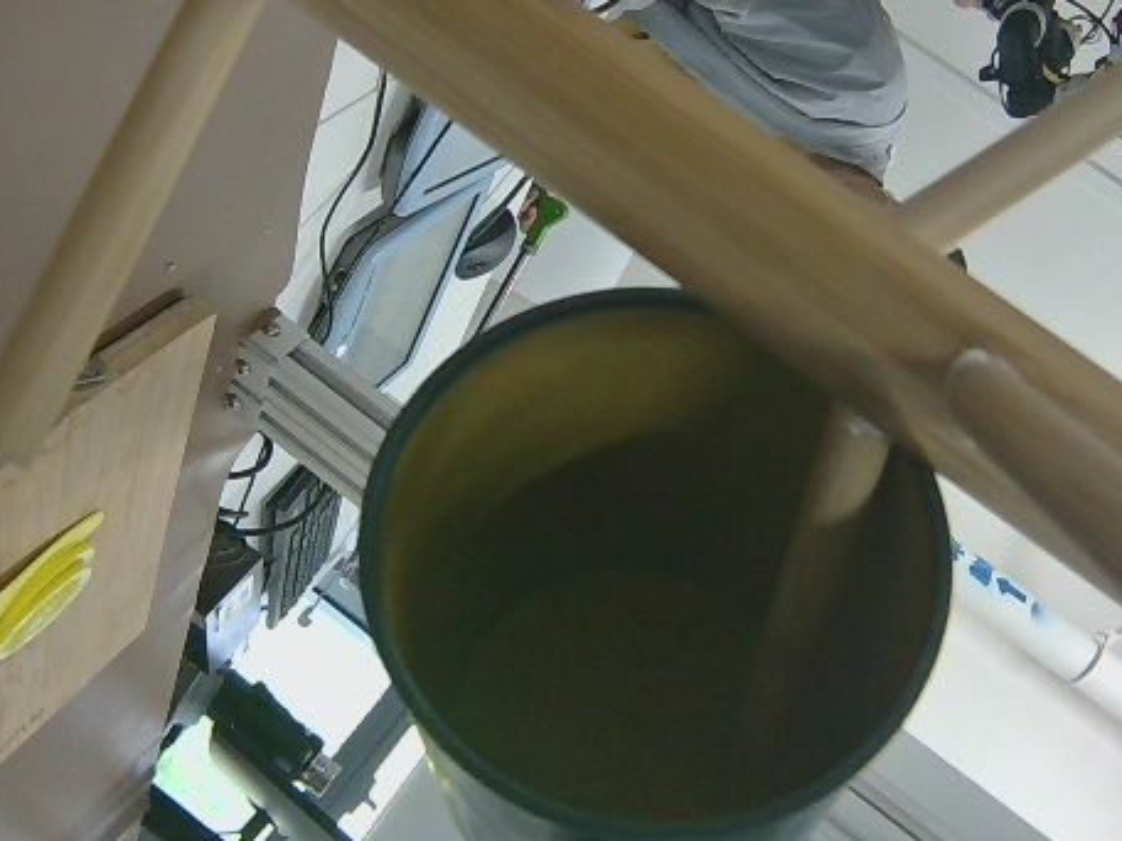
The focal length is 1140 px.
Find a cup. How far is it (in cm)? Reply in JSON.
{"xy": [586, 485], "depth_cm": 21.0}
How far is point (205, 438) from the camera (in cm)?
66.4
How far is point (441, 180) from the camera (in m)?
0.998
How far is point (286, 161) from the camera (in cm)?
53.7
